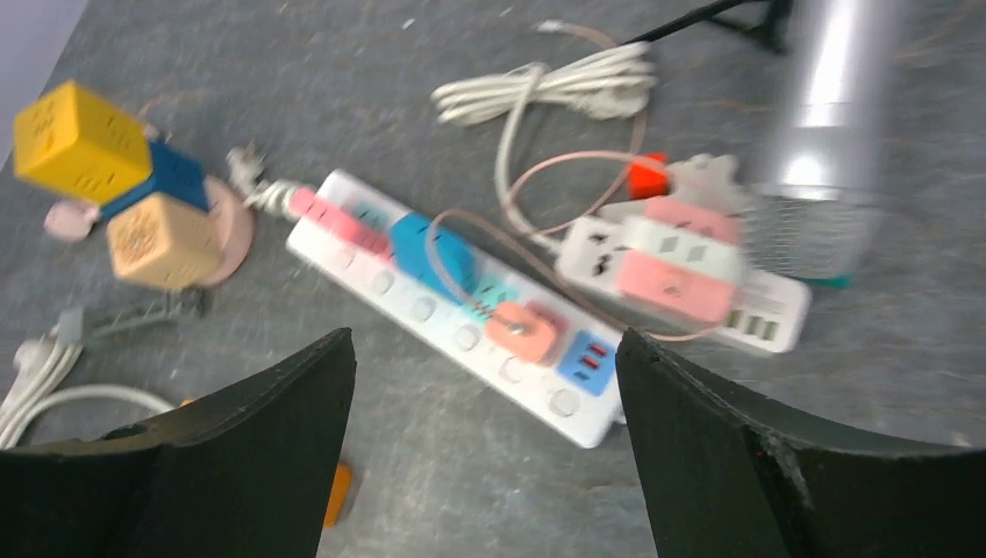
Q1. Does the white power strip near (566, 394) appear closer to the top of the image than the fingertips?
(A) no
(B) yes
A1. (A) no

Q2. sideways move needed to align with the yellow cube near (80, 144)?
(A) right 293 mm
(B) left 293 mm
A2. (B) left 293 mm

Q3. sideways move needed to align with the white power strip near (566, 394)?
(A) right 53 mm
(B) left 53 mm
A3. (A) right 53 mm

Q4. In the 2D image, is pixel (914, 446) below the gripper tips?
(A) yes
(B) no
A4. (A) yes

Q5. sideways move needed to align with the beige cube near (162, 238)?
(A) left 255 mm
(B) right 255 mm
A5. (A) left 255 mm

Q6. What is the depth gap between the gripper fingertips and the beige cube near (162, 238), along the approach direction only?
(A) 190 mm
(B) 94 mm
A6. (A) 190 mm

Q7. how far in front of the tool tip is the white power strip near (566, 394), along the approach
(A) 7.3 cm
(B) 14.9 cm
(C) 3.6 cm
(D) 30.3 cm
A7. (A) 7.3 cm

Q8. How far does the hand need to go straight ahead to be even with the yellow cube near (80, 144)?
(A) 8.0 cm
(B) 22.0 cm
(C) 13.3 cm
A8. (B) 22.0 cm

